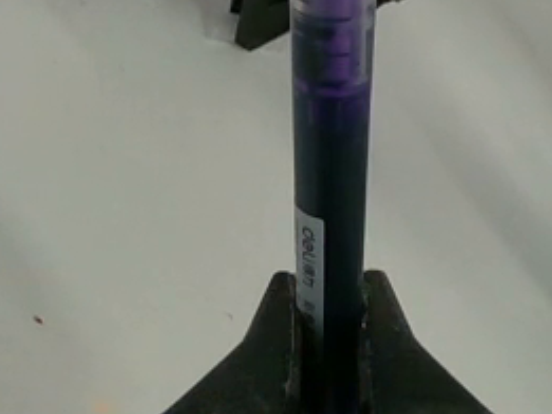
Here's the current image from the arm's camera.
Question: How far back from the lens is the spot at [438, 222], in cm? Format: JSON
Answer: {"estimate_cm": 46.0}

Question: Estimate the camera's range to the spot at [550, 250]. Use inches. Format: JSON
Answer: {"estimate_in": 20.1}

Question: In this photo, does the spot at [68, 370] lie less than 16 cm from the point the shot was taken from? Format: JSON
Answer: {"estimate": false}

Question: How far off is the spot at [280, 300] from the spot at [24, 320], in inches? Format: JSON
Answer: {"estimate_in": 8.1}

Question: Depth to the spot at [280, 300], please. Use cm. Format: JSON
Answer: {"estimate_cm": 12.8}

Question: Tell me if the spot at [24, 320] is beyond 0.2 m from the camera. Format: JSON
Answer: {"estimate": true}

